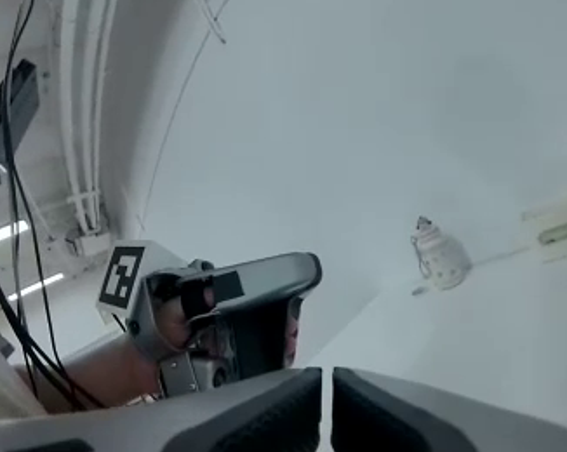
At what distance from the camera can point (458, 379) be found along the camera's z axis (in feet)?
0.934

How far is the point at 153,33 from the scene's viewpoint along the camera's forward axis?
1.615 meters

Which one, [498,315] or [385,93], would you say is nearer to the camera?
[498,315]

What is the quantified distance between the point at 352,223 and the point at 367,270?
0.186 metres

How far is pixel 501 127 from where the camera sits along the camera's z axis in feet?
1.604

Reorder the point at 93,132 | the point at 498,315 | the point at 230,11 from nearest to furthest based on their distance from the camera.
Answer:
the point at 498,315
the point at 230,11
the point at 93,132

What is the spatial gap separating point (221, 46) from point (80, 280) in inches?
248.38

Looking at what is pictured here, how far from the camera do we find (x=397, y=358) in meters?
0.427

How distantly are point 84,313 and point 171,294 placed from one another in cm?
677.1

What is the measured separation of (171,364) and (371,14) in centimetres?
91.7

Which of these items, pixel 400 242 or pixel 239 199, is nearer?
pixel 400 242

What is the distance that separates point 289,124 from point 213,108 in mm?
560

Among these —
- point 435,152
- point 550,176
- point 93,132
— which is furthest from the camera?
point 93,132

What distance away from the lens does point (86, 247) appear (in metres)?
4.338

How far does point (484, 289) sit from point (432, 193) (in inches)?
12.06

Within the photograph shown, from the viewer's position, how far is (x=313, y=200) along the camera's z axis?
3.327 ft

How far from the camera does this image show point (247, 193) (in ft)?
4.298

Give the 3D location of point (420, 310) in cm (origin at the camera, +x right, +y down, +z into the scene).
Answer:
(33.9, 21.1, 57.9)

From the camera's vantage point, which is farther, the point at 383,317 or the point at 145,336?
the point at 383,317

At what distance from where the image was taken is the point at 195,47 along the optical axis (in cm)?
130.3

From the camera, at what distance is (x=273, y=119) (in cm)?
103.9

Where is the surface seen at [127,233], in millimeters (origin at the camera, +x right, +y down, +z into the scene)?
(-2297, 90, 3669)

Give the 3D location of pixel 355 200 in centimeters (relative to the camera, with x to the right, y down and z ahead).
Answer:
(24.6, -8.8, 87.4)
